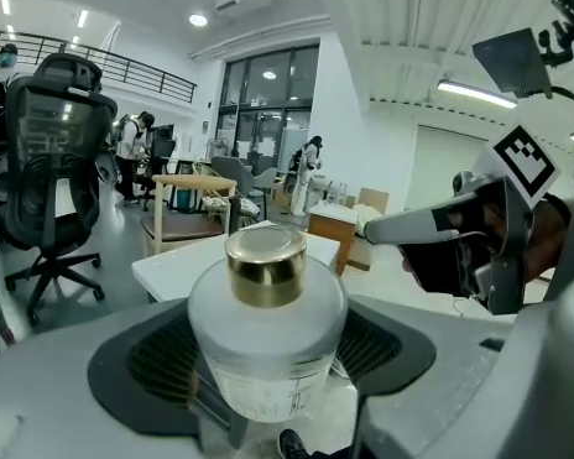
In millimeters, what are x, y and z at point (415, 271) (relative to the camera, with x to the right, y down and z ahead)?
(140, 48, 186)

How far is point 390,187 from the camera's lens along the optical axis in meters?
3.673

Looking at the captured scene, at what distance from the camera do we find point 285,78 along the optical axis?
418.3 centimetres

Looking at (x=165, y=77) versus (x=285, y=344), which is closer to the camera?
(x=285, y=344)

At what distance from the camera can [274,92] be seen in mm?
4386

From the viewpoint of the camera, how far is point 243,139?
5.022 metres

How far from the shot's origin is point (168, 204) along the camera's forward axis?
2.387 m

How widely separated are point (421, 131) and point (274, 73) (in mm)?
4128

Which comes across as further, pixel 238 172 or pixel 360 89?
pixel 360 89

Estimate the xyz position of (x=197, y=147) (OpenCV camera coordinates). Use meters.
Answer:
(-2.952, -2.676, 5.396)

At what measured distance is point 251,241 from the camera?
63 mm

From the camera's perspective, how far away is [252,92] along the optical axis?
15.067ft

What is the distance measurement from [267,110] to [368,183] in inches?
130.43

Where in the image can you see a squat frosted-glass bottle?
[267, 327]

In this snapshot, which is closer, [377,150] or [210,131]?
[377,150]

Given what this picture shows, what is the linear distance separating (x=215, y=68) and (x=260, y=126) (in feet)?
9.133

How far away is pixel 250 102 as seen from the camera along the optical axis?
15.241ft

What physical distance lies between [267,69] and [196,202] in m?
4.626
